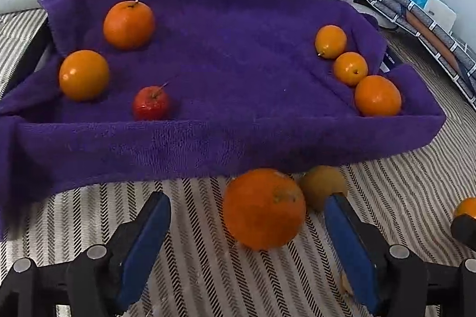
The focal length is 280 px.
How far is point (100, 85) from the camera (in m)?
0.158
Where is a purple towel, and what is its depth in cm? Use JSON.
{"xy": [235, 146], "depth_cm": 14.2}
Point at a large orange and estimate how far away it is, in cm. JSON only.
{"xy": [264, 209], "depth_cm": 11.8}
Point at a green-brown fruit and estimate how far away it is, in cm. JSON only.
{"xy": [322, 184], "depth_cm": 14.5}
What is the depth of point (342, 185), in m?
0.147
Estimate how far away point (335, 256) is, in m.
0.137
